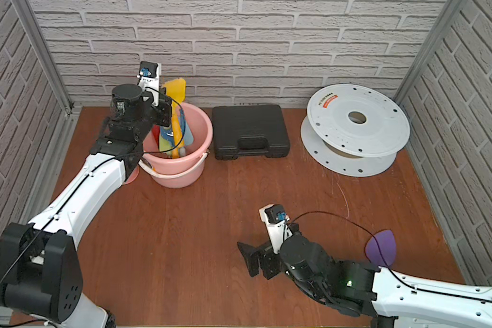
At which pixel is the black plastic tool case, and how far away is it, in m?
(261, 130), 1.099 m
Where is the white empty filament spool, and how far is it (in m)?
(357, 131), 1.038 m
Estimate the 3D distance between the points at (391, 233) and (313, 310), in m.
0.304
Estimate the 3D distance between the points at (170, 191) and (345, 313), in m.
0.572
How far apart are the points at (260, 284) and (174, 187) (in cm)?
35.3
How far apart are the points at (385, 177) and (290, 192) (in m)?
0.305
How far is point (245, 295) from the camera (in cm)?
83.3
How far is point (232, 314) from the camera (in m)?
0.806
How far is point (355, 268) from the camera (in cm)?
58.9
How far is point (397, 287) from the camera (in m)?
0.534
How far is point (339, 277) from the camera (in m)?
0.589
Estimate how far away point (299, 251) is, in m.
0.585
